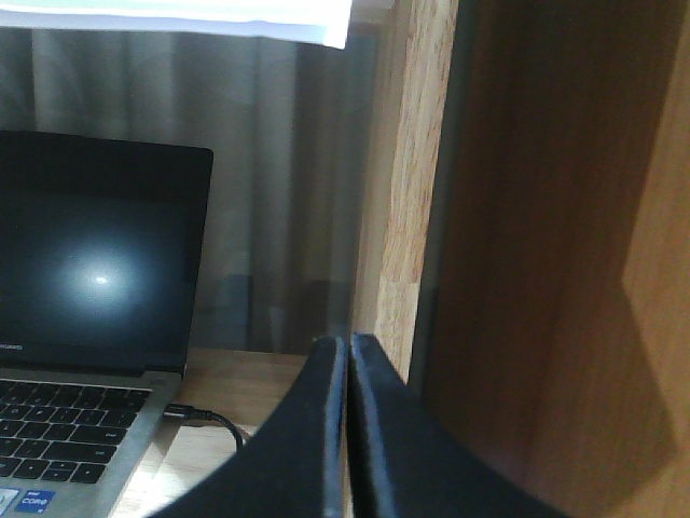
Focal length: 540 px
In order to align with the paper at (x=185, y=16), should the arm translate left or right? Left
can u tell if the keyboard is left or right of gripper Left
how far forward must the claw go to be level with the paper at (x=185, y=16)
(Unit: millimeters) Around 190 millimetres
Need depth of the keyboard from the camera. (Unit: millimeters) Around 390 millimetres
